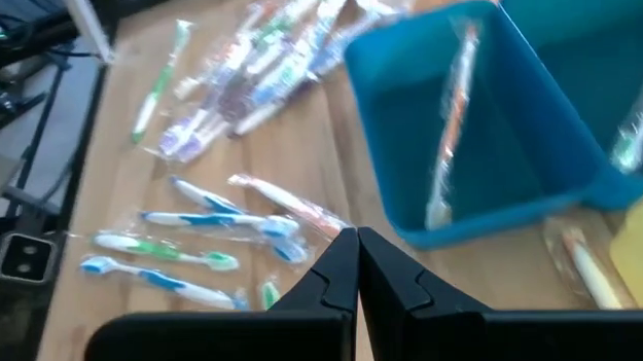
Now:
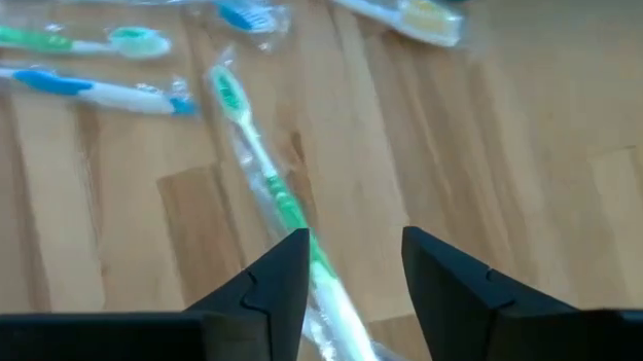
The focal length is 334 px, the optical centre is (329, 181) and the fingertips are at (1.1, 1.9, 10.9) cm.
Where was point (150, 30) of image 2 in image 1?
[229, 254]
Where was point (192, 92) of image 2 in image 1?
[248, 299]
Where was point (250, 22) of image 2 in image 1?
[290, 256]
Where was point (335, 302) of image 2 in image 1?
out of view
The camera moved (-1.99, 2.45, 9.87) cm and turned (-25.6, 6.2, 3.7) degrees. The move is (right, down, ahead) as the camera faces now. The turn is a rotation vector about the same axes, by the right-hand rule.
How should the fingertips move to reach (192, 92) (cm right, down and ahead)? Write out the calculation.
In image 1: (248, 299)
Lens distortion: small
Corrected for the turn = (248, 299) rotated by (25.6, -6.2, -3.7) degrees = (217, 152)
Disparity in y = 152 - 92 = 60 px
Pixels from centre = 152 - 181 = -29 px
Depth = (focal length * move down - pixels from centre * move ahead) / disparity = (334 * 2.45 - (-29) * 9.87) / 60 = (818.3 - (-286.23)) / 60 = 1104.53 / 60 = 18.4 cm
Right of the camera = (x - centre x) * depth / focal length = (192 - 329) * 18.4 / 334 = -7.5 cm
Down from the camera = (y - centre y) * depth / focal length = (92 - 181) * 18.4 / 334 = -4.9 cm
From the fingertips = (right, down, depth) - fingertips = (-7.5, -4.9, 18.4) - (1.1, 1.9, 10.9) = (-8.6, -6.8, 7.5) cm
Between the fingers? no
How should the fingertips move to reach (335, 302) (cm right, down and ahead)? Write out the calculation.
In image 1: out of view, so can't triangulate
Depth by eye ~ 16.3 cm
Right of the camera = (x - centre x) * depth / focal length = (335 - 329) * 16.3 / 334 = 0.3 cm
Down from the camera = (y - centre y) * depth / focal length = (302 - 181) * 16.3 / 334 = 5.9 cm
From the fingertips = (right, down, depth) - fingertips = (0.3, 5.9, 16.3) - (1.1, 1.9, 10.9) = (-0.8, 4.0, 5.4) cm
Between the fingers? no
